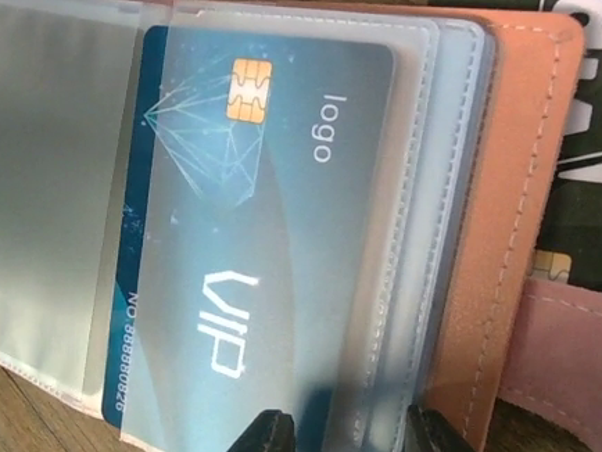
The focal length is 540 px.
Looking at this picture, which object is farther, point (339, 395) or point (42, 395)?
point (42, 395)

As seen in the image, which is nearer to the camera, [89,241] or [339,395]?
[339,395]

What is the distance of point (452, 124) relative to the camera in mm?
83

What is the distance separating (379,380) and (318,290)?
0.018 meters

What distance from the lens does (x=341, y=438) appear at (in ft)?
0.304

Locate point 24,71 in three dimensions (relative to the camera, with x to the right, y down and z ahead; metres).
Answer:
(-0.064, -0.036, 0.131)

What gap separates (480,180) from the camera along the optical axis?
83mm

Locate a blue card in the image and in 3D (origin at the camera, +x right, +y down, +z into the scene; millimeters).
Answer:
[246,233], at (-10, 1, 101)

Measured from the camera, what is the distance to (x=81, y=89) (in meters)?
0.122

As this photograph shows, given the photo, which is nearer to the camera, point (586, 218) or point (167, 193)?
point (586, 218)

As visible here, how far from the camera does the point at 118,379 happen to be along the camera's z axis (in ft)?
0.393

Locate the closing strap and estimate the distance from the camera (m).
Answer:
[592, 372], 0.077 m

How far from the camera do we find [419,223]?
86mm

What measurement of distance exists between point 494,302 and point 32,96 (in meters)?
0.112

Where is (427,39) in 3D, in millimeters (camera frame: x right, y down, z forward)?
(20, -29, 84)

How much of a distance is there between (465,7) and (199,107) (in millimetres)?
51

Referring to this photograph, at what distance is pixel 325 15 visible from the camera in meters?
0.093

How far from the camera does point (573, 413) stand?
79mm

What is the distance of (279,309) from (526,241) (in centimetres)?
4.4
